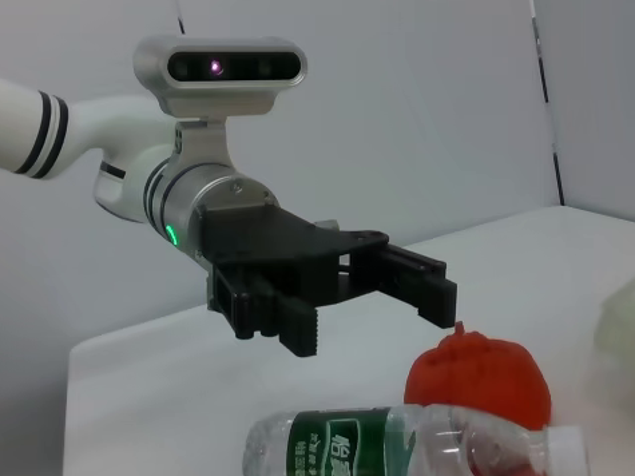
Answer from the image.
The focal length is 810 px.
When the spot at pixel (266,350) and the bottle near (415,467) are compared by camera distance, the farther is the spot at pixel (266,350).
Looking through the camera, the spot at pixel (548,227) is about 913 mm away.
The distance from the camera to the orange near (479,375) is 466 mm.
As for the spot at pixel (304,456) and the spot at pixel (48,31), the farther away is the spot at pixel (48,31).
The distance between the lens and the spot at pixel (377,201) is 947 mm.
Ranking the spot at pixel (48,8) and the spot at pixel (468,436) by depth, the farther comes out as the spot at pixel (48,8).
The distance of the orange near (479,375) from the bottle near (415,467) is about 81 mm.
